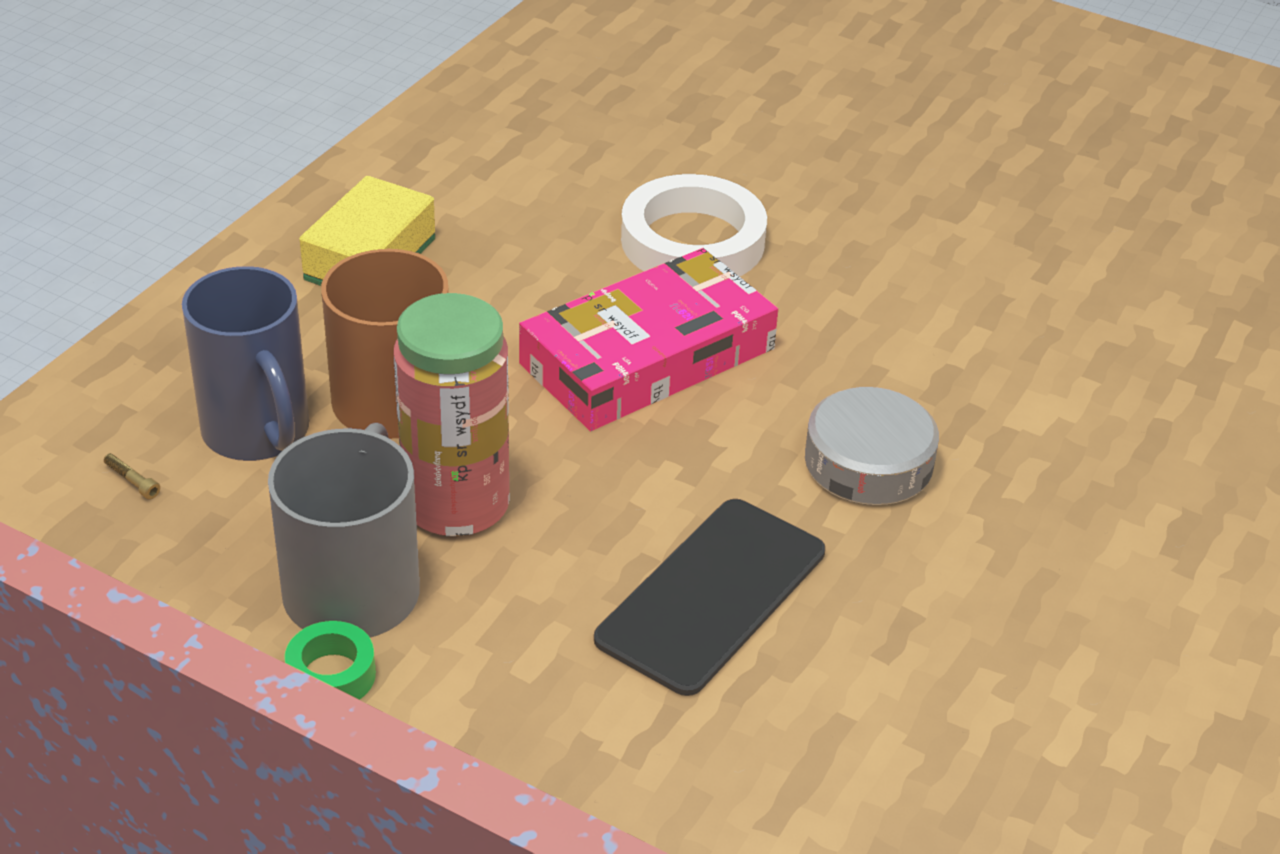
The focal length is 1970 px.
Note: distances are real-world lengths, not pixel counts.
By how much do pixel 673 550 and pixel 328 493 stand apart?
21.7 centimetres

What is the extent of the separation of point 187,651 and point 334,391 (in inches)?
27.40

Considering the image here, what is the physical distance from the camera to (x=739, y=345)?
1361 millimetres

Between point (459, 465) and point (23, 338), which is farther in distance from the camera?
point (23, 338)

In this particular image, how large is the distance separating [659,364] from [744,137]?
13.46 inches

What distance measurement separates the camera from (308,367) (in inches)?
53.37

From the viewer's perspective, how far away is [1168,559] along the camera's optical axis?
1244 mm

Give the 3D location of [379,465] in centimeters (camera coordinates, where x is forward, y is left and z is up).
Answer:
(117.7, 15.6, -2.3)

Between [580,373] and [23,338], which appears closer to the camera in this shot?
[580,373]

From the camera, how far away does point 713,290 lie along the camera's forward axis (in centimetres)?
137.6

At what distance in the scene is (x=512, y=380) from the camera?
135.3 centimetres

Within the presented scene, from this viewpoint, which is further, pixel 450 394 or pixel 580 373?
pixel 580 373

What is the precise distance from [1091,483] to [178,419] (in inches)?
23.85

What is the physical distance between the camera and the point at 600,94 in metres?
1.63

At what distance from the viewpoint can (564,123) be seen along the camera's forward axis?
1598 mm

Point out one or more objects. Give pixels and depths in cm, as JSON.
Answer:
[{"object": "phone", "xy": [709, 596], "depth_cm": 119.4}, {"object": "can", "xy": [871, 445], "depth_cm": 126.3}]

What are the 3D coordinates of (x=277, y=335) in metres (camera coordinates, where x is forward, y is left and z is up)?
(1.228, 0.226, 0.057)

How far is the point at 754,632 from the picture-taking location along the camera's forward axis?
46.52 inches
